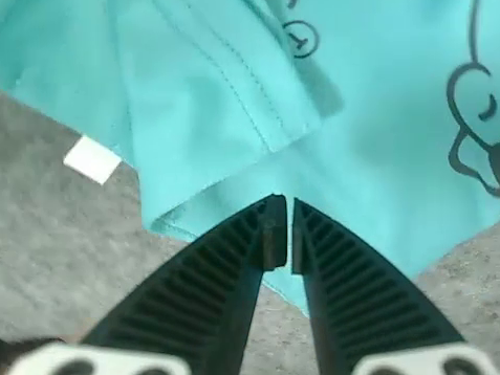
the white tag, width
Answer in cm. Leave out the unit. 1.8
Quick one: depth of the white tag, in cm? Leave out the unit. 19.0
